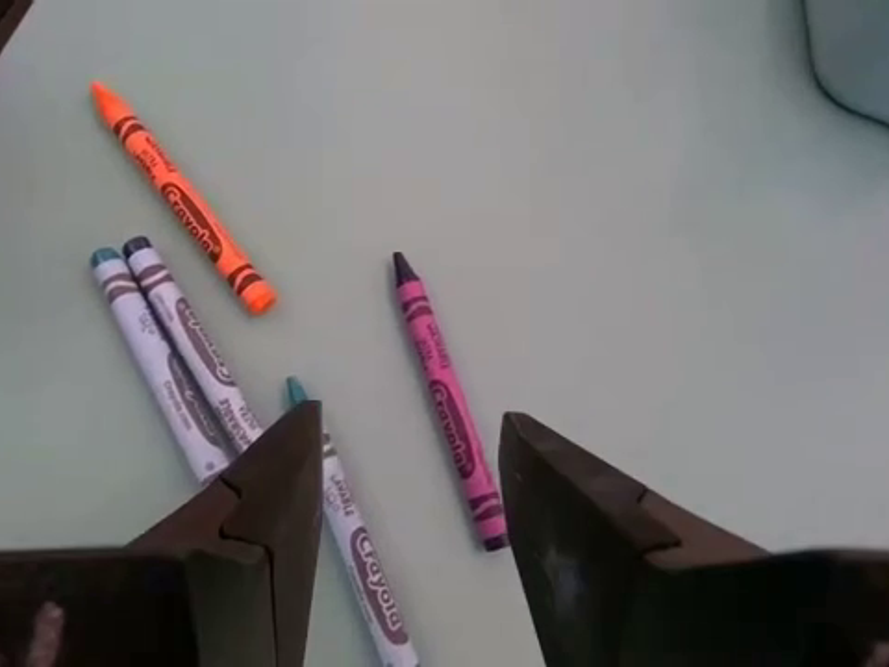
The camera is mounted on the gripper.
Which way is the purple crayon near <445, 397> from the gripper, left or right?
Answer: right
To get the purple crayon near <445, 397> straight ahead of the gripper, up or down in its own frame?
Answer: down
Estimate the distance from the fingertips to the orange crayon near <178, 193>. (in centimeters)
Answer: 11.2 cm
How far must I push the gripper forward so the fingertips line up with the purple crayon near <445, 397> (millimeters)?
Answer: 63 mm
